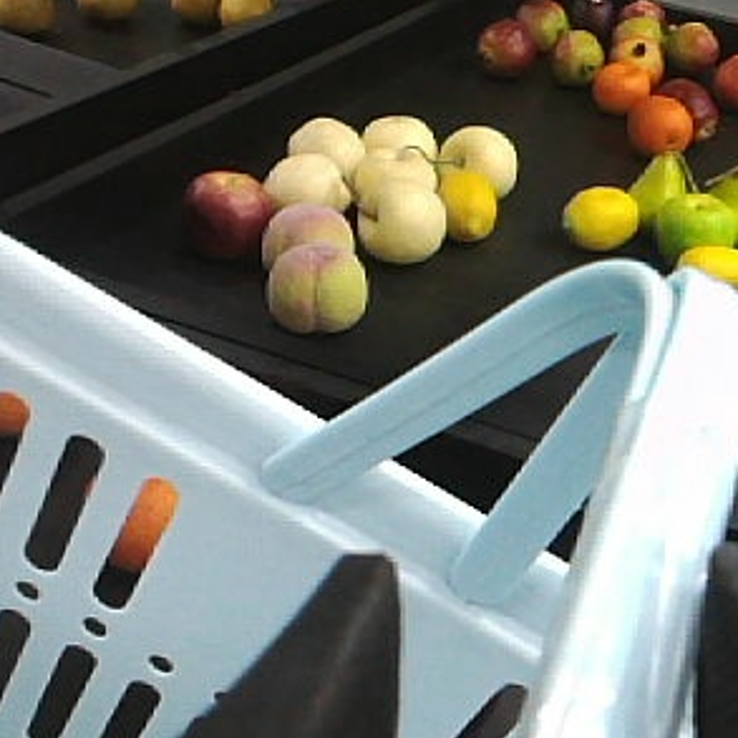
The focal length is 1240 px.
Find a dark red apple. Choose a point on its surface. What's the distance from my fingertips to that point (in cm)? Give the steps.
Where the fingertips would meet: at (560, 636), depth ≈ 12.0 cm
Dark red apple: at (227, 210), depth ≈ 105.3 cm
Forward = object depth − fingertip depth = 105.3 − 12.0 = 93.3 cm
Right of the fingertips ≈ -27.9 cm
Down from the fingertips ≈ -12.8 cm
Distance = √(forward² + right² + down²) = √(93.3² + (-27.9)² + (-12.8)²) = 98.2 cm
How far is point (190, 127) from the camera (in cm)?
117.1
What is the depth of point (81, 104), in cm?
115.7
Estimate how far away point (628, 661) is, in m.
0.09
